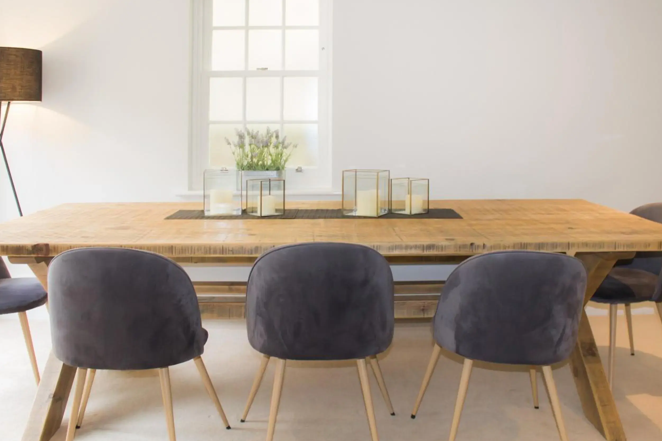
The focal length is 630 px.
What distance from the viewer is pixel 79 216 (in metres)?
3.02

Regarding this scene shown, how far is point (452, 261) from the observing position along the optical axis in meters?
3.93

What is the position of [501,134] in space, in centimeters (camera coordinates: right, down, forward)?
(115, -58, 425)

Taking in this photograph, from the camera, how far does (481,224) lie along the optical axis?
9.28 feet

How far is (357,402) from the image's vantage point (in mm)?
2928

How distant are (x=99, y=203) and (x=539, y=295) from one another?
8.60ft

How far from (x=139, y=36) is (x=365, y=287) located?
2854mm

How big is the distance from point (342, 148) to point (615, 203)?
6.33ft

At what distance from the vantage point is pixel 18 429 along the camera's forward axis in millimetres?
2652

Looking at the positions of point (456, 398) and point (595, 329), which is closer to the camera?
point (456, 398)

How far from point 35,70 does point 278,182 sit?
1.95 meters

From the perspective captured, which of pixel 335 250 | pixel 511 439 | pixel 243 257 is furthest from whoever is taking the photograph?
pixel 243 257

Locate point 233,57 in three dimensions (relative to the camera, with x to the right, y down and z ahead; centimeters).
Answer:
(-68, -114, 434)

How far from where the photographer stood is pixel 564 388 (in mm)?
3111

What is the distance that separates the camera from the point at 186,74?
13.7 ft

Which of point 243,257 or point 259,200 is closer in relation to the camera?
point 259,200

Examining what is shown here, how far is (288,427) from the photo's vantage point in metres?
2.68

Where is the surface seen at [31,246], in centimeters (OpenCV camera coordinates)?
(-112, 10, 234)

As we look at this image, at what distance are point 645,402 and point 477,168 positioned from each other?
6.05 ft

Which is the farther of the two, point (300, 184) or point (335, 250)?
point (300, 184)

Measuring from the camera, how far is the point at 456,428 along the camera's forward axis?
2333 mm

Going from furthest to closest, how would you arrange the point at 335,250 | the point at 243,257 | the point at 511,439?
the point at 243,257
the point at 511,439
the point at 335,250

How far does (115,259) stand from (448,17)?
3.00 m
